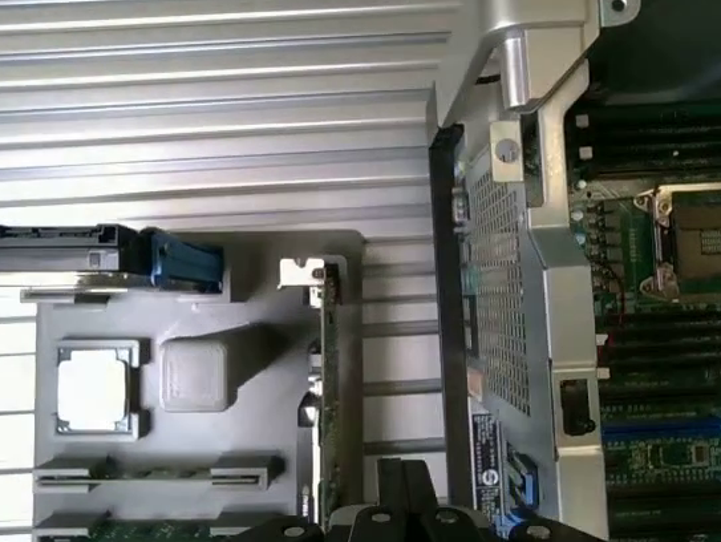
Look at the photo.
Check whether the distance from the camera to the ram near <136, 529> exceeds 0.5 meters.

no

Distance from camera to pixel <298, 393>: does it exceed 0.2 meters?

yes

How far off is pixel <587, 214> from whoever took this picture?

about 0.341 meters

